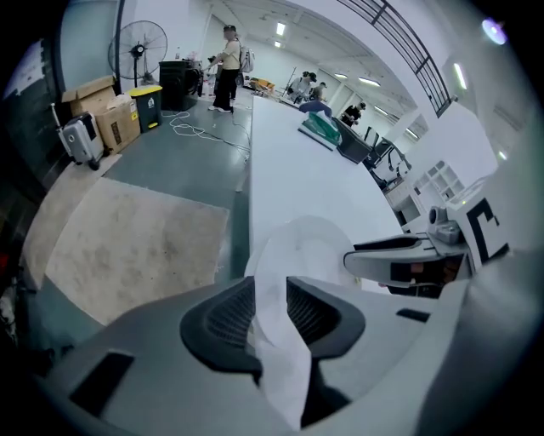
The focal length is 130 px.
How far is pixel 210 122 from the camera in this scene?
1550 mm

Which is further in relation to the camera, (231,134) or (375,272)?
(231,134)

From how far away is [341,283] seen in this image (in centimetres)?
13.7

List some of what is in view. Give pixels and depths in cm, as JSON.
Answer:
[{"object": "white plate", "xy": [308, 247], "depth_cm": 14.0}]

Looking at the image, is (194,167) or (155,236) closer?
(155,236)

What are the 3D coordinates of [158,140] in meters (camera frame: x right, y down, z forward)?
(-1.248, -0.839, 1.048)

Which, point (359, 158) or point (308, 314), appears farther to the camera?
point (359, 158)

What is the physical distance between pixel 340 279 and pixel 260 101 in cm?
73.0

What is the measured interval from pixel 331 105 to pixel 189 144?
5845 millimetres

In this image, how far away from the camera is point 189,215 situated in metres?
0.830

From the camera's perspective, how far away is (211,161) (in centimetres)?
116.7

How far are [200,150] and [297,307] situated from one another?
5.082 ft

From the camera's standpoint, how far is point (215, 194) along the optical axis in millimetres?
1001

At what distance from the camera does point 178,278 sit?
0.612 m

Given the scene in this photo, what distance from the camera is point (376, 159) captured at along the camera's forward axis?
220.5cm

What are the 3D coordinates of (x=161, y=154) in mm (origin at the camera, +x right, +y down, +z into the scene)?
(-1073, -609, 985)

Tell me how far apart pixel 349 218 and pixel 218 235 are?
79.8 cm

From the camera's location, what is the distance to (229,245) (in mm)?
844
